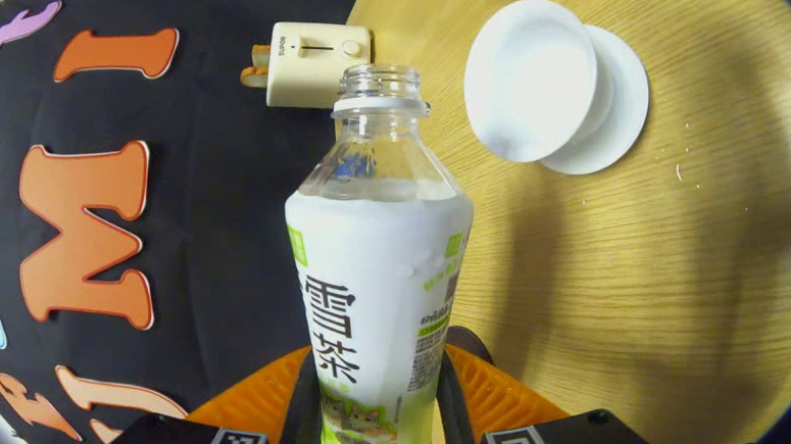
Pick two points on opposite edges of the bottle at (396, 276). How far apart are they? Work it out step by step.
Physical size ≈ 4.5 cm
Opposite edges: (293, 257), (455, 287)
Apparent size = √((455 − 293)² + (287 − 257)²) = 165 px
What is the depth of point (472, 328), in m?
0.227
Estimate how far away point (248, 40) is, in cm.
53.7
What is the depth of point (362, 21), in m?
0.462
